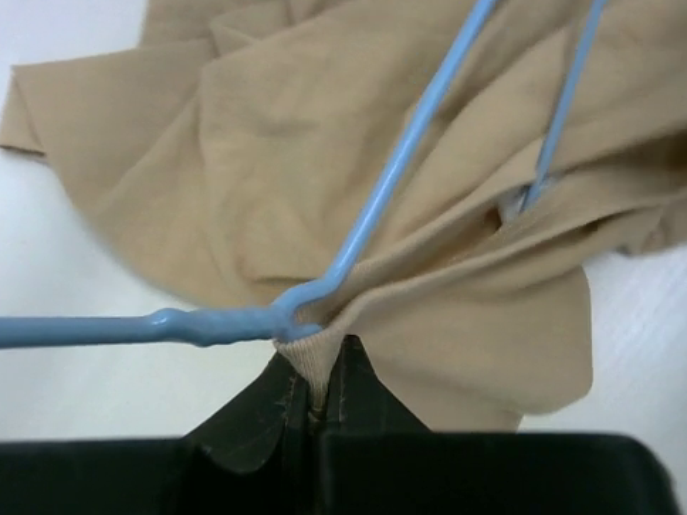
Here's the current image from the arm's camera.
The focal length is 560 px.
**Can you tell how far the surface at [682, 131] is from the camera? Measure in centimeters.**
24.0 cm.

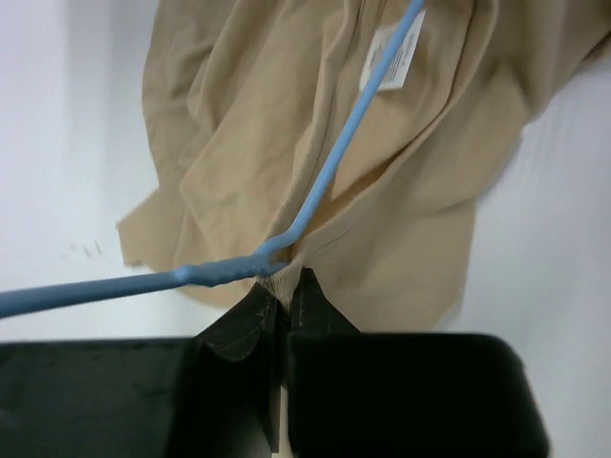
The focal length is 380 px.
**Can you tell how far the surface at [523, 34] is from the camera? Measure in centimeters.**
21.5 cm.

